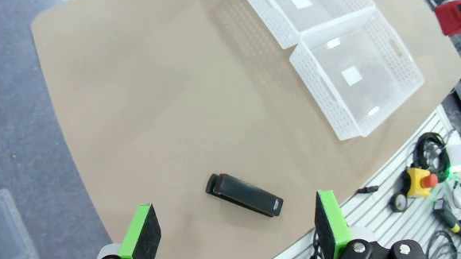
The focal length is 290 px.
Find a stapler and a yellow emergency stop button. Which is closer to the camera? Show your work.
Stapler: at (243, 195), depth ≈ 41.2 cm
Yellow emergency stop button: at (422, 181), depth ≈ 62.4 cm
Comparison: 41.2 < 62.4
Answer: stapler
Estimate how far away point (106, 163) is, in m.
0.430
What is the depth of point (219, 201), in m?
0.447
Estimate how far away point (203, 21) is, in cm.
54.2
